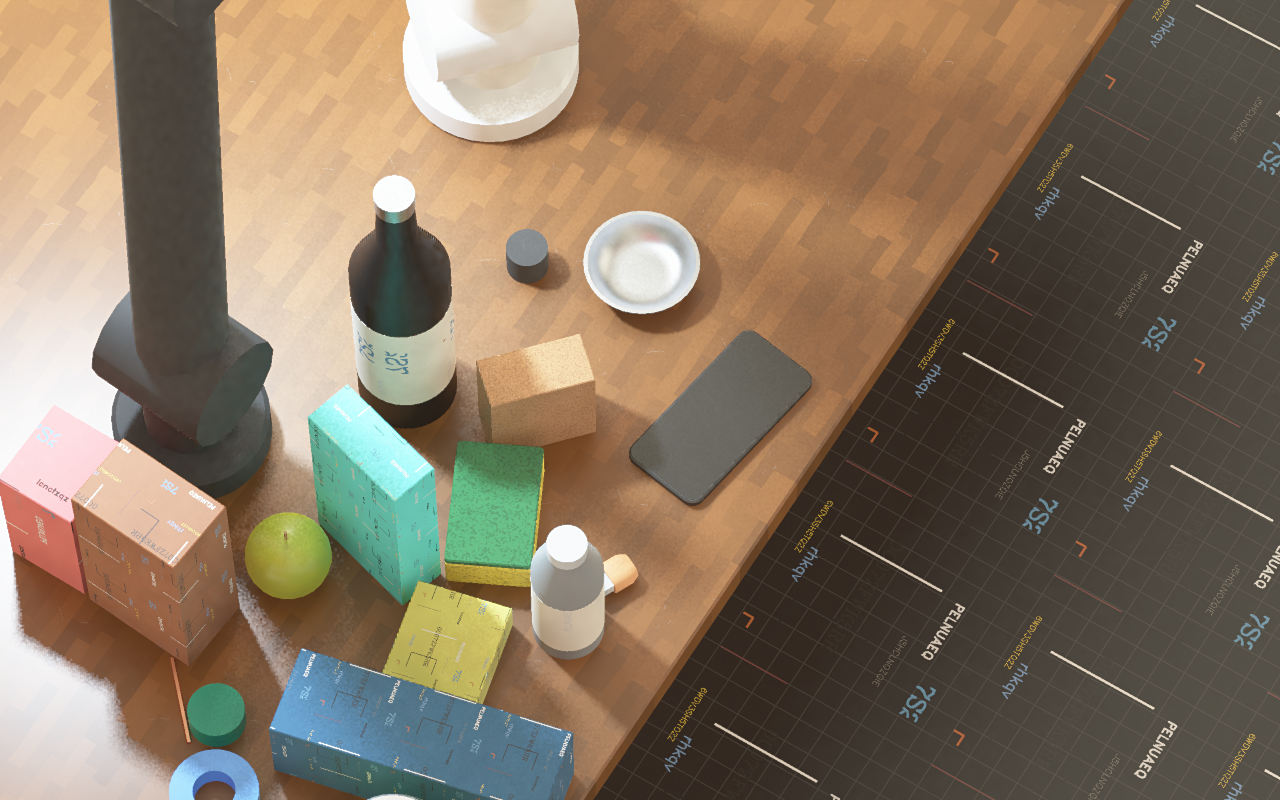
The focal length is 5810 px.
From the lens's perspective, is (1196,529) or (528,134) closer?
(528,134)

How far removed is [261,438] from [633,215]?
0.345 metres

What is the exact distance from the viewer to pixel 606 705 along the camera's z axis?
433.2 centimetres

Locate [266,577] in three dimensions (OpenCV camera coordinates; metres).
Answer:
(-0.279, 0.132, 4.330)

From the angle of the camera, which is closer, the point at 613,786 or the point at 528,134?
the point at 528,134

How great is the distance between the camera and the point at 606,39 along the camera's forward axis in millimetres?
4594

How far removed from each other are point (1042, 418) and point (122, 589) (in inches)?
44.27

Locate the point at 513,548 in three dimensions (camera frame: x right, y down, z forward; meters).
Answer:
(-0.095, 0.111, 4.349)

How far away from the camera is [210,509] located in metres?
4.214

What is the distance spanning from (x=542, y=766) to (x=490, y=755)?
0.039 m

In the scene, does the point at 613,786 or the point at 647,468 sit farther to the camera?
the point at 613,786

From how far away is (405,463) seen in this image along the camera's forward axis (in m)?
4.223

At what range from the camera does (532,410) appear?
4372mm

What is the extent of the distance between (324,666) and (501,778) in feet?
0.520

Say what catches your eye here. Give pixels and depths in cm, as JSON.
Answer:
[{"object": "bottle", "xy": [567, 594], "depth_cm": 425.5}, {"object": "box", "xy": [537, 394], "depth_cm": 435.2}]

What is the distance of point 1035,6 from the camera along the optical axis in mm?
4609

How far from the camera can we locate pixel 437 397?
4409mm

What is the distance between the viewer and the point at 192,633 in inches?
169.61
